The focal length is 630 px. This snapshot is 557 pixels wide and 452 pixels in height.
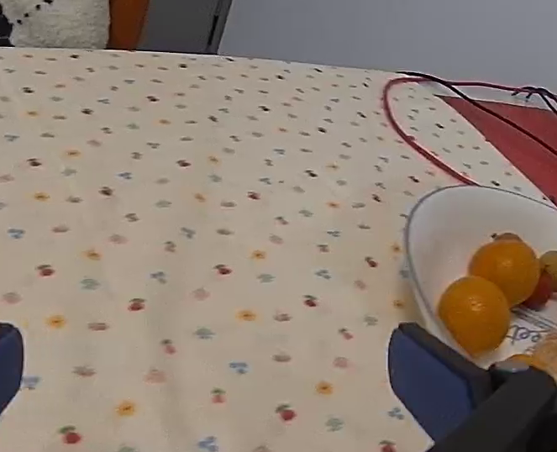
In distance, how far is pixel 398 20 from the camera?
52.54 inches

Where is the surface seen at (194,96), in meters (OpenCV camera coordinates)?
(-0.061, -0.095, 0.448)

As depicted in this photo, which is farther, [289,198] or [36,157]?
[289,198]

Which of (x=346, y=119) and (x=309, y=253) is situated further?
(x=346, y=119)

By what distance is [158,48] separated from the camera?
1970mm

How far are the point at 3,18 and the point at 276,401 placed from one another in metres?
0.636

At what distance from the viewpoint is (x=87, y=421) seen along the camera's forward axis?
0.215 metres

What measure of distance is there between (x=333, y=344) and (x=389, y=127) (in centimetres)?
26.8

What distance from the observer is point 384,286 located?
1.102 ft

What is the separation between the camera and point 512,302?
1.068 ft

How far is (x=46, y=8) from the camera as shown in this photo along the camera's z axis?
2.319ft

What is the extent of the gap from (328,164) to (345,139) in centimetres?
4.6

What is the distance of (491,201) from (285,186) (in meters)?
0.132

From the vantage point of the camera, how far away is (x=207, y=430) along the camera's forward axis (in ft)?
0.756

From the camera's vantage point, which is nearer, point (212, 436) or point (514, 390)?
point (514, 390)

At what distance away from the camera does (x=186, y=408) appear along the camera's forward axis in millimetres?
235

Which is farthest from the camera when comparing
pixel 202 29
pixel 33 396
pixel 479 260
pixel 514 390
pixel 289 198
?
pixel 202 29

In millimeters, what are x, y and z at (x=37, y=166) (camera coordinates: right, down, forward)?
(-132, -32, 326)

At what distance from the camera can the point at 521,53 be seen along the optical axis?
1.062 m

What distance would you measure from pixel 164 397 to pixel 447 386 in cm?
14.7

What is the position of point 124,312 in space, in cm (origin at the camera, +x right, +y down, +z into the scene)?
(-6.6, 3.8, 26.3)

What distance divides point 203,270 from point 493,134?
38.9cm

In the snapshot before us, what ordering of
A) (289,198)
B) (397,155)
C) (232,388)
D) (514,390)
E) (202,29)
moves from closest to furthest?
(514,390)
(232,388)
(289,198)
(397,155)
(202,29)
